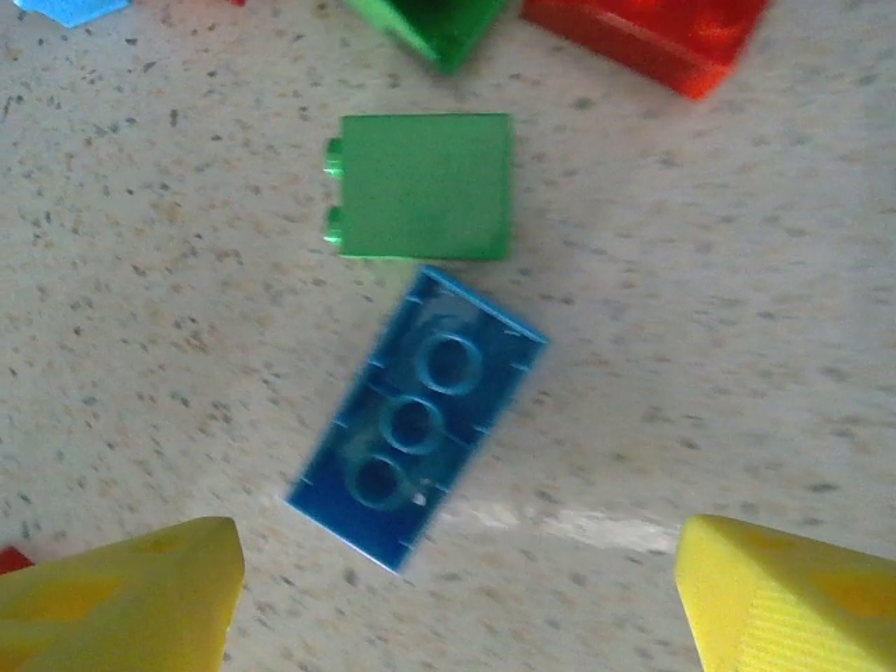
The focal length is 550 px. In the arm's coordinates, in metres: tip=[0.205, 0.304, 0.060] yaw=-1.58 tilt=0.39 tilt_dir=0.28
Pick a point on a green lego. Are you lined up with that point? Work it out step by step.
Green lego: pixel (420, 185)
Going straight down, the gripper lands at: (480, 458)
Offset right in the picture: about -0.012 m
Offset up in the picture: about 0.067 m
Picture right, in the arm's axes = (cos(yaw), sin(yaw)) = (cos(-1.58), sin(-1.58)) = (-0.009, -1.000)
Picture up, in the arm's axes = (-sin(yaw), cos(yaw)) = (1.000, -0.009)
Move = offset right * picture right + offset up * picture up = -0.012 * (-0.009, -1.000) + 0.067 * (1.000, -0.009) = (0.067, 0.011) m
Target = tip + move = (0.205, 0.304) + (0.067, 0.011) = (0.272, 0.315) m
Length of the move = sqrt(0.067^2 + 0.011^2) = 0.068 m
Lined up (within 0.02 m)? 0.068 >= 0.02, so no
